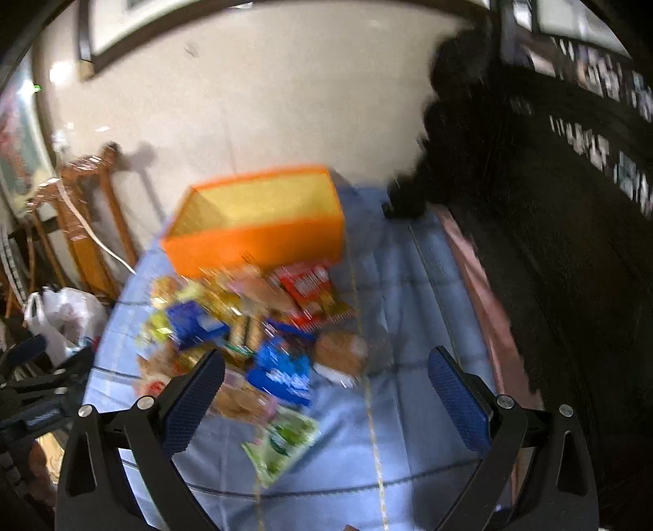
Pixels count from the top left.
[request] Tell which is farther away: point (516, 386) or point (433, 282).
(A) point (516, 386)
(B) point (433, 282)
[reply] B
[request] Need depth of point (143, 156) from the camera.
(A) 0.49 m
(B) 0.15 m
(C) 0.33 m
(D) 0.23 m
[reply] A
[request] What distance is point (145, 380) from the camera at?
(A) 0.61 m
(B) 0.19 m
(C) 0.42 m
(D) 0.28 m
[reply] D
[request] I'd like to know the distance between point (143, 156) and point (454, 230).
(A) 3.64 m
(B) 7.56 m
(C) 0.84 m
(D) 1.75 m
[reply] C
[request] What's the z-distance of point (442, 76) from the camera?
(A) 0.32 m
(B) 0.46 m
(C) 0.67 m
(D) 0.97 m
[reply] A
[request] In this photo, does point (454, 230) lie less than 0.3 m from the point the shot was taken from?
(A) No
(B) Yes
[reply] A
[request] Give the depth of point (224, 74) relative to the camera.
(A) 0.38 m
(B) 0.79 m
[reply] A
